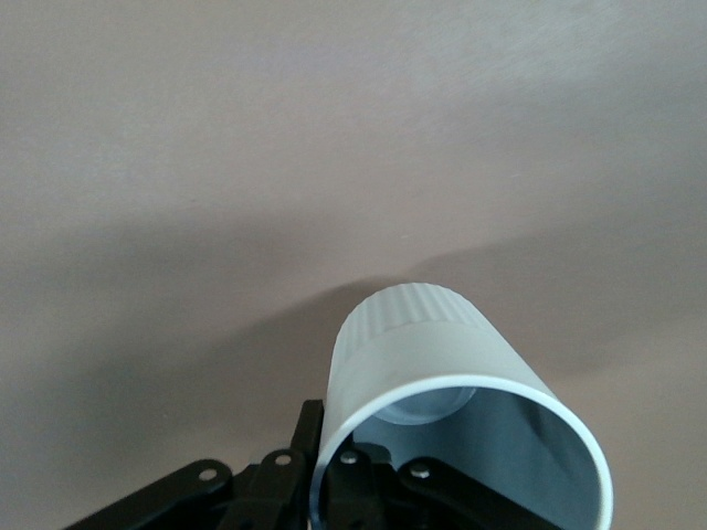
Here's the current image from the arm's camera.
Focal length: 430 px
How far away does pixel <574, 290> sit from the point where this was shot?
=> 25.7 cm
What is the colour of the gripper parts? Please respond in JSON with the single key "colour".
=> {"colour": "black"}
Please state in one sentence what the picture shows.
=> The picture shows a robotic or hand-held gripper grasping a hollow, cup-like object by its rim against a plain surface.
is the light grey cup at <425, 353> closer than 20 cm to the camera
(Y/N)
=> Y
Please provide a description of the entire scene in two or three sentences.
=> A white, hollow, cup-like object with a ribbed band near its closed end is held at the bottom of the view, with its open end facing the camera. Black gripper parts with visible screws are positioned around its rim, and one part extends inside it. The background is a plain, greyish-beige surface with soft shadows.
